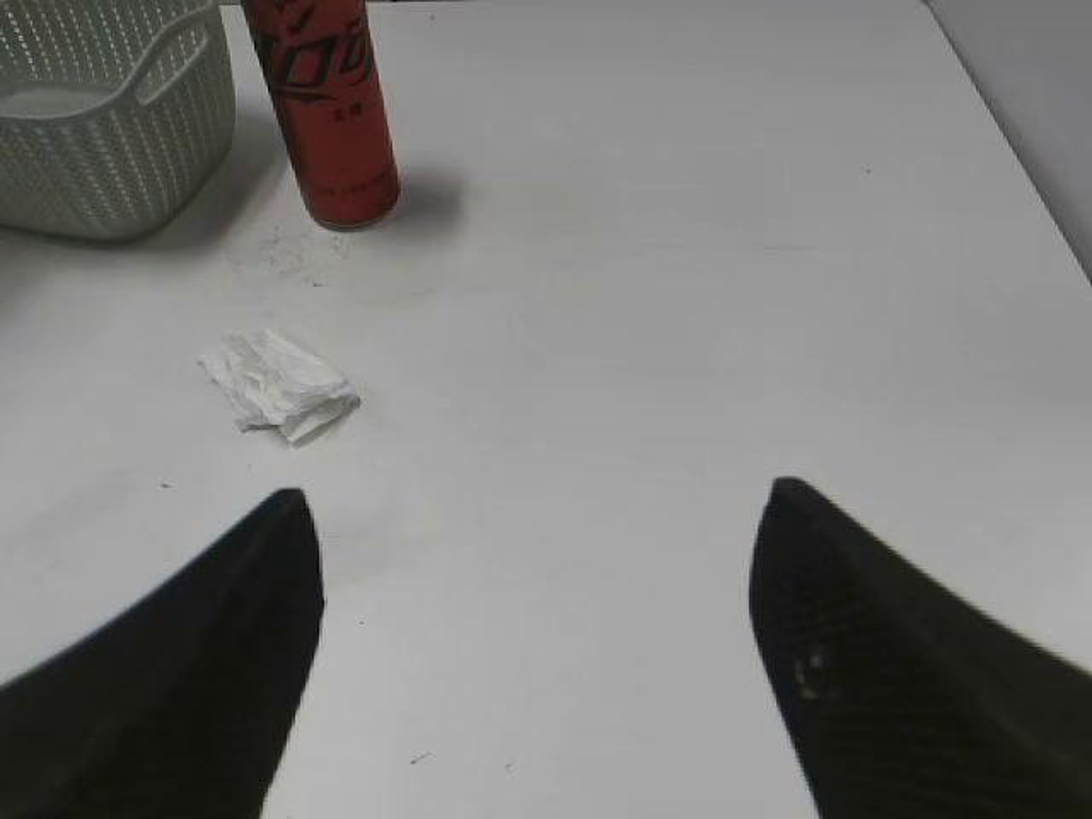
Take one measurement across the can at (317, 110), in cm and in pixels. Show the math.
Actual size ≈ 5.2 cm
Opposite edges: (278, 118), (383, 98)
Size in the image = √((383 - 278)² + (118 - 98)²) = 107 px
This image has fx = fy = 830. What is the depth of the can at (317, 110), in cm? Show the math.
Distance from the camera = focal length × actual size / size in the image = 830 × 5.2 / 107 = 40.3 cm
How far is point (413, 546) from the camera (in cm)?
33.8
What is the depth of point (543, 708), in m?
0.297
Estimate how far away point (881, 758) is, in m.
0.083
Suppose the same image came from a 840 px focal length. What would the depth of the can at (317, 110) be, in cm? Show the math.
Distance from the camera = focal length × actual size / size in the image = 840 × 5.2 / 107 = 40.8 cm
